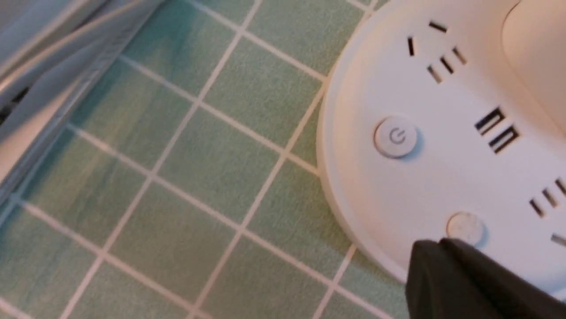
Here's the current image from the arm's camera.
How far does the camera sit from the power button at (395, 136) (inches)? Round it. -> 6
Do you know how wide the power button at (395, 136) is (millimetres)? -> 15
